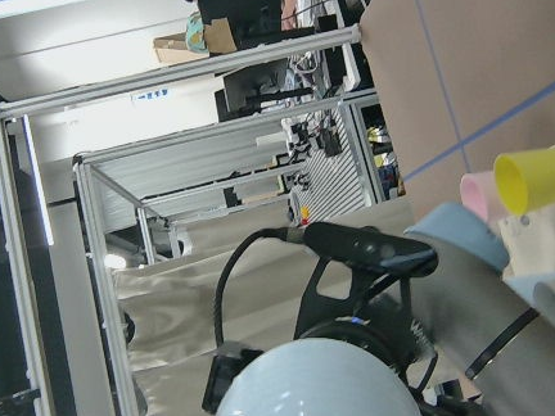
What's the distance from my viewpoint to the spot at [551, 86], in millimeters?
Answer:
722
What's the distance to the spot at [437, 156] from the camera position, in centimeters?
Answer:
116.3
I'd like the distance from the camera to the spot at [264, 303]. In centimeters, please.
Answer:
194.6
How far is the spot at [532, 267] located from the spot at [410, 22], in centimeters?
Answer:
51.2
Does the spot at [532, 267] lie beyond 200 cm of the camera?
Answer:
No.
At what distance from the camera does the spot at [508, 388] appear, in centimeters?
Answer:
44.3
